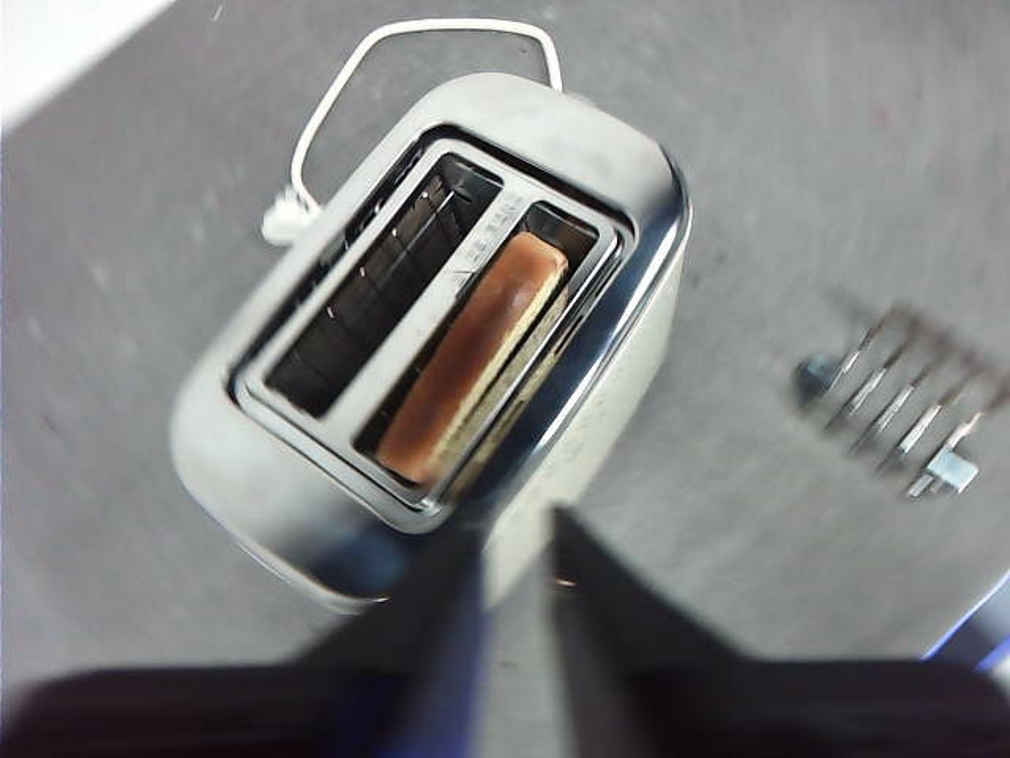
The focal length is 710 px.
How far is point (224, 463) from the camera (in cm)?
29.5
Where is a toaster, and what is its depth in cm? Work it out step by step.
Location: (286, 409)
Edges: (277, 574), (620, 121)
Size in pixels = sqrt((620 - 277)^2 + (574 - 121)^2) = 568 px
Actual size ≈ 24.9 cm
Depth = focal length * actual size / size in pixels = 710 * 24.9 / 568 = 31.1 cm
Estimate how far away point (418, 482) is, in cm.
28.6
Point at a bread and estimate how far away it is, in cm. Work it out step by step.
Location: (513, 291)
Edges: (399, 475), (543, 241)
Size in pixels = sqrt((543 - 399)^2 + (475 - 241)^2) = 275 px
Actual size ≈ 10.9 cm
Depth = focal length * actual size / size in pixels = 710 * 10.9 / 275 = 28.1 cm
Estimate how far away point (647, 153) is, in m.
0.33
